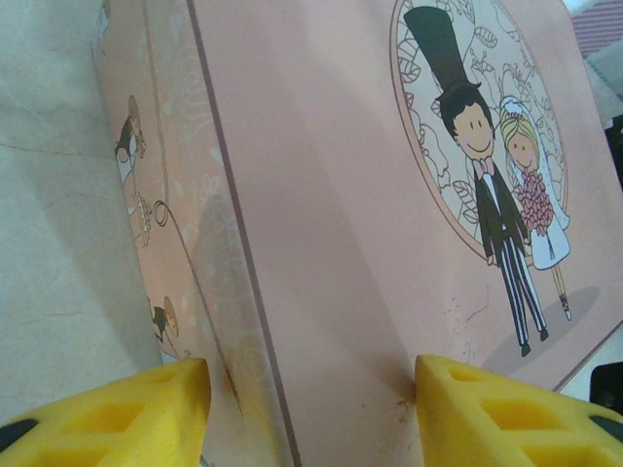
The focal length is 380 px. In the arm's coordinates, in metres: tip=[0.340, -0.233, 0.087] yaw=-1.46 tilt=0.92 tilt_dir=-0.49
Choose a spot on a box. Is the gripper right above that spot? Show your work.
Box: at (321, 195)
Spot straight below the gripper: (309, 379)
Offset right in the picture ≈ -0.005 m (as if seen from straight overhead; perspective puts the point's pixel right of the landing spot)
Offset up in the picture ≈ 0.042 m
Picture right, in the arm's axes = (cos(yaw), sin(yaw)) = (cos(-1.46), sin(-1.46)) = (0.111, -0.994)
Picture up, in the arm's axes = (-sin(yaw), cos(yaw)) = (0.994, 0.111)
Move = offset right × picture right + offset up × picture up = -0.005 × (0.111, -0.994) + 0.042 × (0.994, 0.111) = (0.041, 0.010) m
New position = tip + move = (0.340, -0.233) + (0.041, 0.010) = (0.381, -0.223) m
Length of the move = √(0.041² + 0.010²) = 0.042 m
Lined up (within 0.02 m)? 0.042 ≥ 0.02, so no
